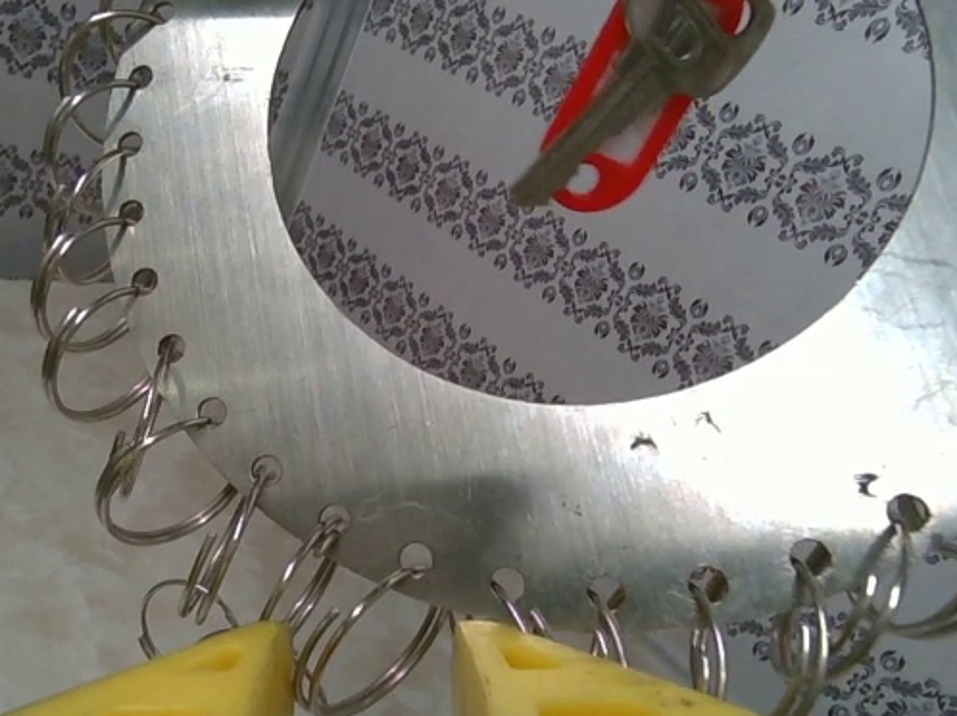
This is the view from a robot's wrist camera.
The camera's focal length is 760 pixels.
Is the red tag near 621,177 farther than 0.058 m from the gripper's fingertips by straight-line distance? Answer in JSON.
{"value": true}
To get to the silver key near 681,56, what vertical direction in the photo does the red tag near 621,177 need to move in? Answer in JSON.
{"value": "up"}
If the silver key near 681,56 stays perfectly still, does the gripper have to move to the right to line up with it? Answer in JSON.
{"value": true}
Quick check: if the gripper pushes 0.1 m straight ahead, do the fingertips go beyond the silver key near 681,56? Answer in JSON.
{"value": true}
